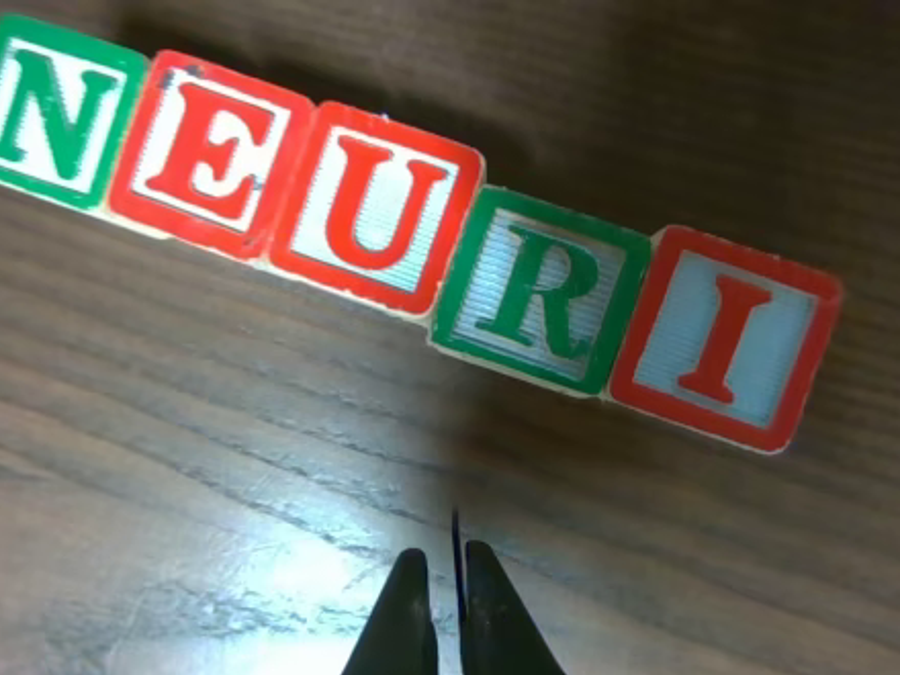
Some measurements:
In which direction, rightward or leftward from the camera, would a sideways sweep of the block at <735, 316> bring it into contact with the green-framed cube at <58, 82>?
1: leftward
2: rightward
1
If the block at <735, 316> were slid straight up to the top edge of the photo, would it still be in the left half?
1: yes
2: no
2
